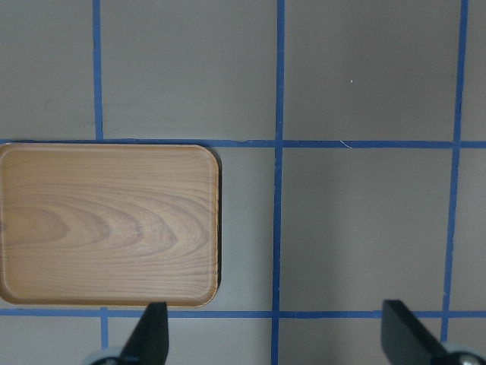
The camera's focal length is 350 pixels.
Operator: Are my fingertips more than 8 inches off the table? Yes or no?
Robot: yes
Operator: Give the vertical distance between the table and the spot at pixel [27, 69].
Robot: Its height is 0.0 inches.
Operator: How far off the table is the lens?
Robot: It's 19.0 inches up.
